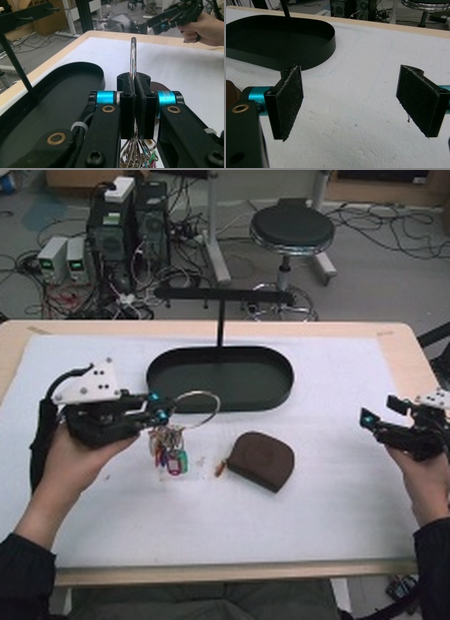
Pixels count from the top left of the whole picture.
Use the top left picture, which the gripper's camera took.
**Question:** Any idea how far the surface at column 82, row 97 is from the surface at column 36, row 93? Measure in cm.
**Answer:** 11.3

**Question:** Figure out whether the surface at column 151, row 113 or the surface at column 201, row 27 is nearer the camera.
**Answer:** surface at column 151, row 113

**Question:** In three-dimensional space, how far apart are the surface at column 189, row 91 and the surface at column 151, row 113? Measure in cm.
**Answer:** 30.7

